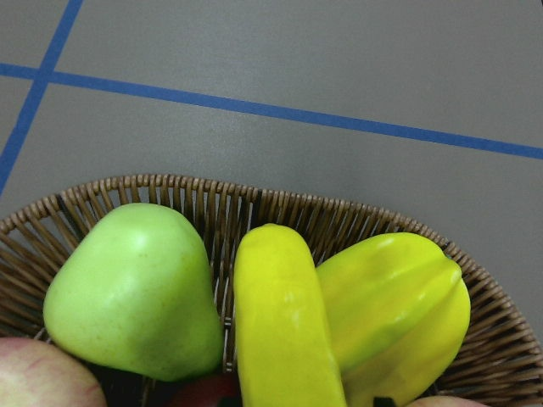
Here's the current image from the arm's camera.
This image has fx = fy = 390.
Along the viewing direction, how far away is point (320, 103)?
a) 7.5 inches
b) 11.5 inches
b) 11.5 inches
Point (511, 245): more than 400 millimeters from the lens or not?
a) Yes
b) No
b) No
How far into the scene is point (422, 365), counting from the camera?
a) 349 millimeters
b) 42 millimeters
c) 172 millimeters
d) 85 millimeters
c) 172 millimeters
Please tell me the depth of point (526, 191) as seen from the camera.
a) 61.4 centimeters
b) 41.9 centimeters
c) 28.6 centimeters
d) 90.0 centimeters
c) 28.6 centimeters
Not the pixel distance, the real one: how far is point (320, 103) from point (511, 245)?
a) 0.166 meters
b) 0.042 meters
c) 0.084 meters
a) 0.166 meters
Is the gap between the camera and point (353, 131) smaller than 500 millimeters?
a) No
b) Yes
b) Yes
